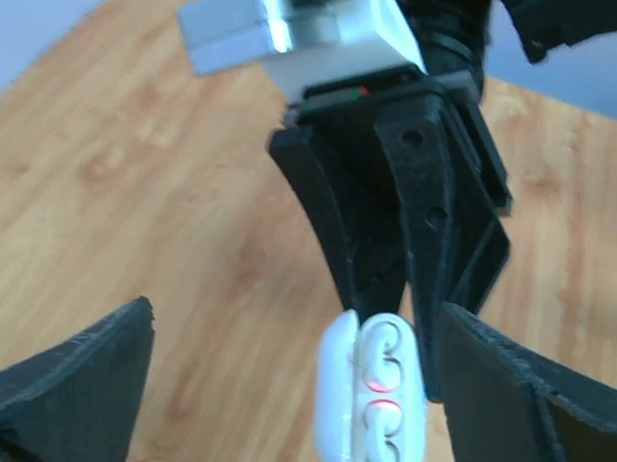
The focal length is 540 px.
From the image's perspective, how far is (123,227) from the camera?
51.3 cm

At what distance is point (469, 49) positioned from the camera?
24.5 centimetres

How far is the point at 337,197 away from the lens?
0.728ft

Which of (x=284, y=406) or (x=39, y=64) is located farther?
(x=39, y=64)

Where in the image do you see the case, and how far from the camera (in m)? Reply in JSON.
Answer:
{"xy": [369, 401], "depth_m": 0.205}

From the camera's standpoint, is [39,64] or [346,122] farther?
[39,64]

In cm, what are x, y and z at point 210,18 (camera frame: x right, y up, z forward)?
(-3.1, 6.7, 17.3)

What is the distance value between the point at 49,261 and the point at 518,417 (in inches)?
18.65

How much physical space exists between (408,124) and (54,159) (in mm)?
466

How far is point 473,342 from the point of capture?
118mm

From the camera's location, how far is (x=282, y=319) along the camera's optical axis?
0.480m

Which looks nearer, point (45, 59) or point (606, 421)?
point (606, 421)

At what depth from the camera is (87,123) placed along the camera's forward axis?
22.85 inches

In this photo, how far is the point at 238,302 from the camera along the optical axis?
0.483m

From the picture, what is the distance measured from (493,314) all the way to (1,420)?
0.493m

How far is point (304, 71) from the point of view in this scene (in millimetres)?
202

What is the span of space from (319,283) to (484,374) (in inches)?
15.64

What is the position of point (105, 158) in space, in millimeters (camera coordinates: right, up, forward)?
(-209, 75, 557)
